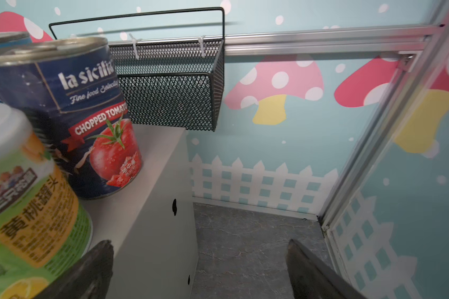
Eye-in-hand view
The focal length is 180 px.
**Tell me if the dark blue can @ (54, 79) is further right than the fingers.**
no

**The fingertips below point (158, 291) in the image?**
no

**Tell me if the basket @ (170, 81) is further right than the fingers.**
no

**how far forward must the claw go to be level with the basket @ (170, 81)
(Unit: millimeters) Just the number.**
182

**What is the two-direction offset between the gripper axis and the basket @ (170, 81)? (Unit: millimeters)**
left: 33; up: 59

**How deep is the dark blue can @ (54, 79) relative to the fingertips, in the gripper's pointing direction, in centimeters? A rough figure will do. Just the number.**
5

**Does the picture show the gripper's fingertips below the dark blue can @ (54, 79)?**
yes

